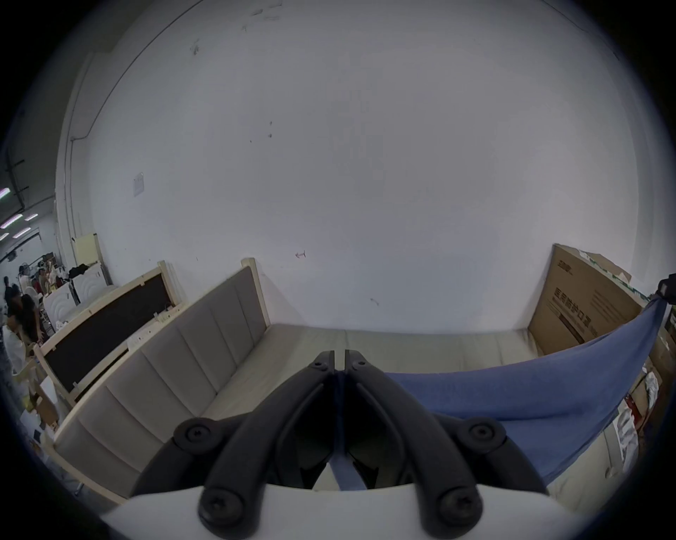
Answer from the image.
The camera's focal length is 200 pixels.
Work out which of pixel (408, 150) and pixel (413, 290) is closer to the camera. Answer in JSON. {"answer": "pixel (408, 150)"}
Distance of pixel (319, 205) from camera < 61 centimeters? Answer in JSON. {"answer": false}
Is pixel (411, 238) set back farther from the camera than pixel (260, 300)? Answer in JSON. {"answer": false}
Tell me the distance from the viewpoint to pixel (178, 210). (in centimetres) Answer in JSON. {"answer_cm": 93.3}
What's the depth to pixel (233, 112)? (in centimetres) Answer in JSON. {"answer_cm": 65.9}
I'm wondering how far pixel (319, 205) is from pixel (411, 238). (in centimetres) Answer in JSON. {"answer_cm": 38.9}
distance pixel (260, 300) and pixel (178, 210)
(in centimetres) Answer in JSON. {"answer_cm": 77.7}
